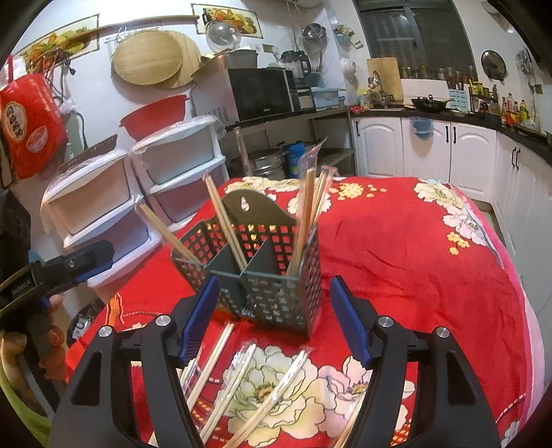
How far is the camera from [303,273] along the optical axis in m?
0.19

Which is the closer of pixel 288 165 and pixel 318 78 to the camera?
pixel 288 165

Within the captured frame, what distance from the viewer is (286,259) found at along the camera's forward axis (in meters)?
0.27

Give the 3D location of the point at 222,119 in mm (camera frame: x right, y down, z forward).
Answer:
(-233, -484, 847)

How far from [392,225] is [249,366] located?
34.4 centimetres

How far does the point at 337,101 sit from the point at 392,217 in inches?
57.61

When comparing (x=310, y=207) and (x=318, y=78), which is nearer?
(x=310, y=207)

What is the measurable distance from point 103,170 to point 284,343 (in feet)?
2.20

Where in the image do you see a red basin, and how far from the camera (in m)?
(152,119), 0.596 m

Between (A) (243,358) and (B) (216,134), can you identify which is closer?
(A) (243,358)

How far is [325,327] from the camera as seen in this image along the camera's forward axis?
23.6 centimetres

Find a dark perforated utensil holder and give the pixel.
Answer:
(276, 272)

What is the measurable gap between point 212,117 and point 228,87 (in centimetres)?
17.7

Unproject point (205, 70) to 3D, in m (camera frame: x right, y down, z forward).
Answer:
(-0.324, -0.741, 0.766)

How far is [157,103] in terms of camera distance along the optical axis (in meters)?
0.56

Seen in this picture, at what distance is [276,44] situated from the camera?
1252 mm

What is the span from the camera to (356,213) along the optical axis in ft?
1.40

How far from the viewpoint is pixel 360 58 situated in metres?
1.51

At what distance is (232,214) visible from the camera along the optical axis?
269 millimetres
